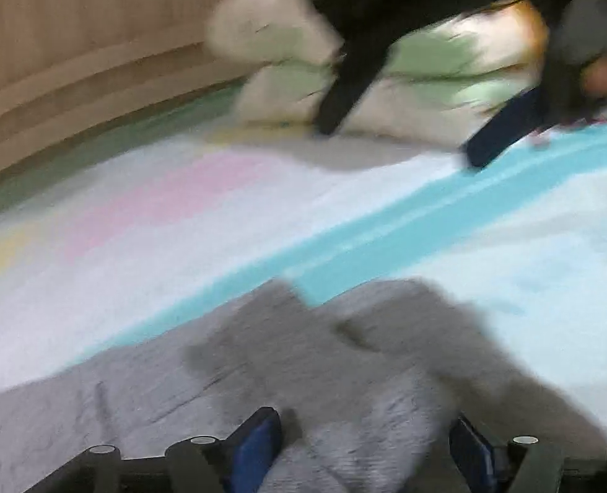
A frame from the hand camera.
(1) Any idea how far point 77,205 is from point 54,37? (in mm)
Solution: ~769 millimeters
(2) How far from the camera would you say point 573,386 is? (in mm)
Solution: 167 millimeters from the camera.
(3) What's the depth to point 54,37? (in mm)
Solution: Roughly 1091 millimeters from the viewpoint.
